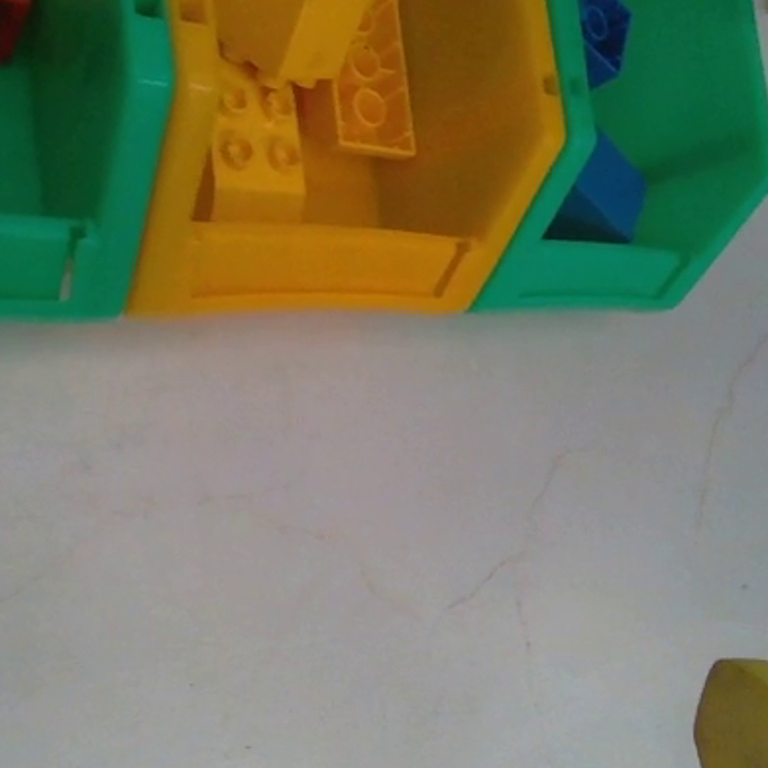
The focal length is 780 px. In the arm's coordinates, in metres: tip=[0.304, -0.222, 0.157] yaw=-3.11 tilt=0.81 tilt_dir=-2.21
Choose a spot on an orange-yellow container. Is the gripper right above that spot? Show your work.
Orange-yellow container: pixel (407, 234)
Where the gripper would land: (30, 610)
Error right in the picture ≈ 0.093 m
Error up in the picture ≈ 0.109 m
Picture right, in the arm's axes = (cos(yaw), sin(yaw)) = (cos(-3.11), sin(-3.11)) = (-1.000, -0.032)
Picture up, in the arm's axes = (-sin(yaw), cos(yaw)) = (0.032, -1.000)
Move = error right * picture right + error up * picture up = 0.093 * (-1.000, -0.032) + 0.109 * (0.032, -1.000) = (-0.090, -0.112) m
New position = tip + move = (0.304, -0.222) + (-0.090, -0.112) = (0.214, -0.334) m
Distance to move = sqrt((-0.090)^2 + (-0.112)^2) = 0.144 m
Lined up (within 0.02 m)? 0.144 >= 0.02, so no
